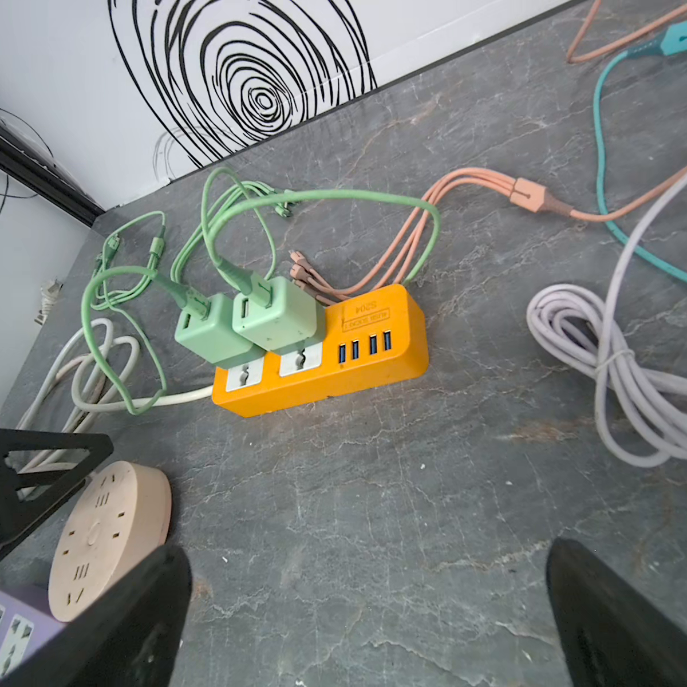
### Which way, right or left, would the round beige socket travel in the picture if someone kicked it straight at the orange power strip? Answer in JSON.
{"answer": "right"}

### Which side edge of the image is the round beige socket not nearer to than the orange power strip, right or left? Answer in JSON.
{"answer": "right"}

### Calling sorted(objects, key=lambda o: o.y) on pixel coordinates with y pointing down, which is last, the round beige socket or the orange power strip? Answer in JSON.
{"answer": "the round beige socket"}

